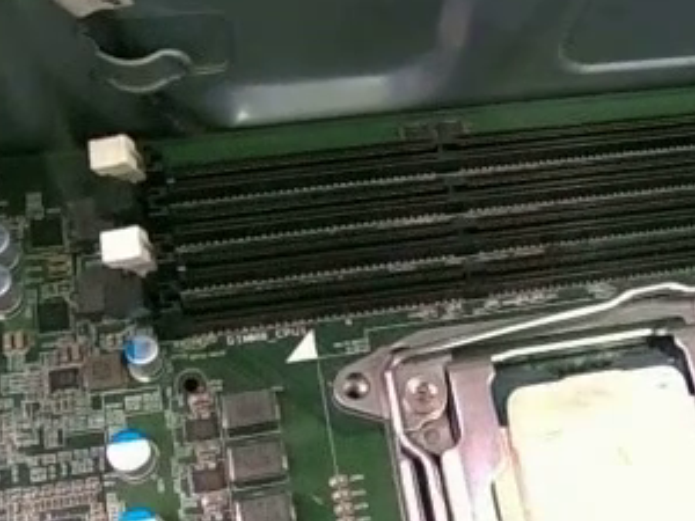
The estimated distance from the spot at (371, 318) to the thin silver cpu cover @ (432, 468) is 35 mm.
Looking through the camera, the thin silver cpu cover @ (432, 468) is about 175 mm away.
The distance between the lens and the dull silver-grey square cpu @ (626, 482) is 173 mm.
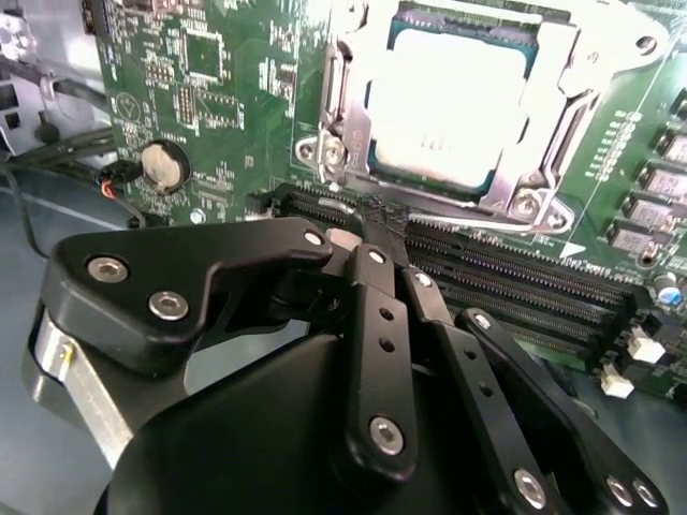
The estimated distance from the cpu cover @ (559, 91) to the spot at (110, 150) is 201 mm.
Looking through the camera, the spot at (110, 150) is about 213 mm away.
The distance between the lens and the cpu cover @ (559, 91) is 121 mm.
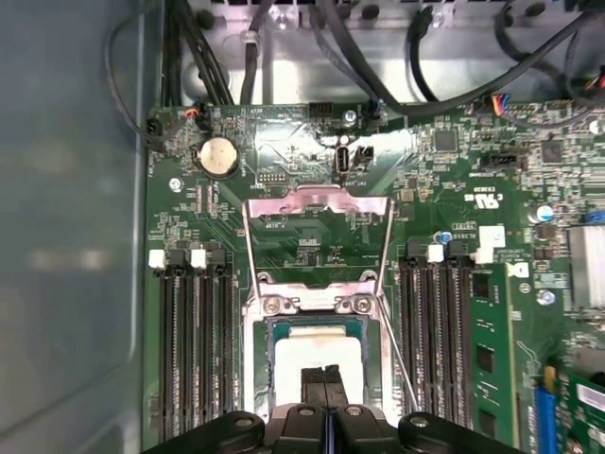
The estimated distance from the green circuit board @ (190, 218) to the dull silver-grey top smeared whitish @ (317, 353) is 96 mm.
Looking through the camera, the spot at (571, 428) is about 170 mm away.
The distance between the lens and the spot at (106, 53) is 164 mm.
